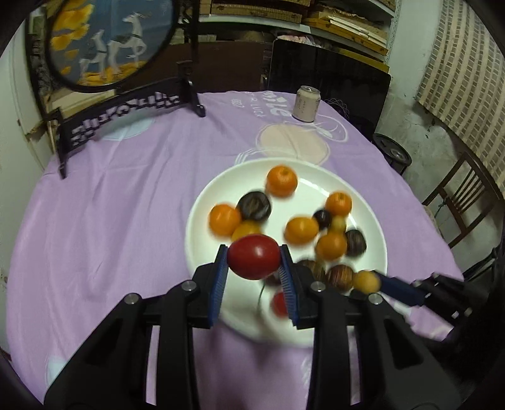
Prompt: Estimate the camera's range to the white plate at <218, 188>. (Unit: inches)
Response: ~9.9in

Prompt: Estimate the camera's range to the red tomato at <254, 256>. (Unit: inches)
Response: ~4.1in

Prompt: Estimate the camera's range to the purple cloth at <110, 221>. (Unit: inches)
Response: ~8.8in

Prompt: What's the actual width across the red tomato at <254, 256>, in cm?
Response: ~3.1cm

